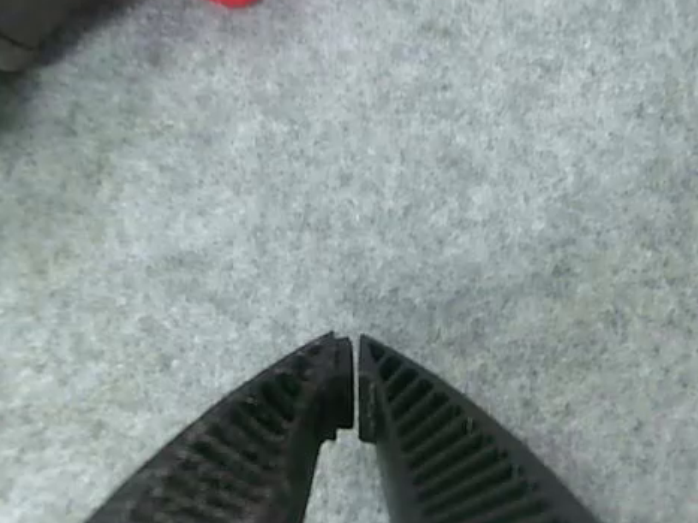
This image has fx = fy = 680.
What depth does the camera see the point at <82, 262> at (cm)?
13.9 centimeters
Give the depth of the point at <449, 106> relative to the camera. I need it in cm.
13.9 centimeters
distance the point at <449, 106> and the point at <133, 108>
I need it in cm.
6.4 centimeters
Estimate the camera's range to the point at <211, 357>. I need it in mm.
137 millimeters
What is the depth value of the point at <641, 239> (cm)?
13.6 centimeters
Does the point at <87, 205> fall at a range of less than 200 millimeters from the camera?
yes
